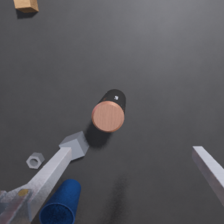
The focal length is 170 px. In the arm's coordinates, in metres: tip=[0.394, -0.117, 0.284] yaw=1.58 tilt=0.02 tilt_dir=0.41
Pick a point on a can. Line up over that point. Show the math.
Can: pixel (109, 111)
Spot straight below the gripper: (130, 95)
Gap right in the image ≈ -0.034 m
Gap up in the image ≈ 0.000 m
Image right, in the arm's axes = (cos(yaw), sin(yaw)) = (cos(1.58), sin(1.58)) = (-0.009, 1.000)
Image up, in the arm's axes = (-sin(yaw), cos(yaw)) = (-1.000, -0.009)
Move = gap right × image right + gap up × image up = -0.034 × (-0.009, 1.000) + 0.000 × (-1.000, -0.009) = (0.000, -0.034) m
Target = tip + move = (0.394, -0.117) + (0.000, -0.034) = (0.394, -0.151) m
Length of the move = √(0.000² + (-0.034)²) = 0.034 m
Lined up before moving (within 0.02 m)? 0.034 ≥ 0.02, so no
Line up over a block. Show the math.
Block: pixel (76, 145)
Spot straight below the gripper: (130, 95)
Gap right in the image ≈ -0.122 m
Gap up in the image ≈ -0.103 m
Image right, in the arm's axes = (cos(yaw), sin(yaw)) = (cos(1.58), sin(1.58)) = (-0.009, 1.000)
Image up, in the arm's axes = (-sin(yaw), cos(yaw)) = (-1.000, -0.009)
Move = gap right × image right + gap up × image up = -0.122 × (-0.009, 1.000) + (-0.103) × (-1.000, -0.009) = (0.104, -0.121) m
Target = tip + move = (0.394, -0.117) + (0.104, -0.121) = (0.498, -0.238) m
Length of the move = √(0.104² + (-0.121)²) = 0.160 m
Lined up before moving (within 0.02 m)? 0.160 ≥ 0.02, so no
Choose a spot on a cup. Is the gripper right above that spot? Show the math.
Cup: pixel (59, 213)
Spot straight below the gripper: (130, 95)
Gap right in the image ≈ -0.172 m
Gap up in the image ≈ -0.272 m
Image right, in the arm's axes = (cos(yaw), sin(yaw)) = (cos(1.58), sin(1.58)) = (-0.009, 1.000)
Image up, in the arm's axes = (-sin(yaw), cos(yaw)) = (-1.000, -0.009)
Move = gap right × image right + gap up × image up = -0.172 × (-0.009, 1.000) + (-0.272) × (-1.000, -0.009) = (0.274, -0.170) m
Target = tip + move = (0.394, -0.117) + (0.274, -0.170) = (0.668, -0.287) m
Length of the move = √(0.274² + (-0.170)²) = 0.322 m
Lined up (within 0.02 m)? 0.322 ≥ 0.02, so no
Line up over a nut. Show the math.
Nut: pixel (33, 162)
Spot straight below the gripper: (130, 95)
Gap right in the image ≈ -0.246 m
Gap up in the image ≈ -0.168 m
Image right, in the arm's axes = (cos(yaw), sin(yaw)) = (cos(1.58), sin(1.58)) = (-0.009, 1.000)
Image up, in the arm's axes = (-sin(yaw), cos(yaw)) = (-1.000, -0.009)
Move = gap right × image right + gap up × image up = -0.246 × (-0.009, 1.000) + (-0.168) × (-1.000, -0.009) = (0.170, -0.244) m
Target = tip + move = (0.394, -0.117) + (0.170, -0.244) = (0.564, -0.361) m
Length of the move = √(0.170² + (-0.244)²) = 0.297 m
Lined up before moving (within 0.02 m)? 0.297 ≥ 0.02, so no
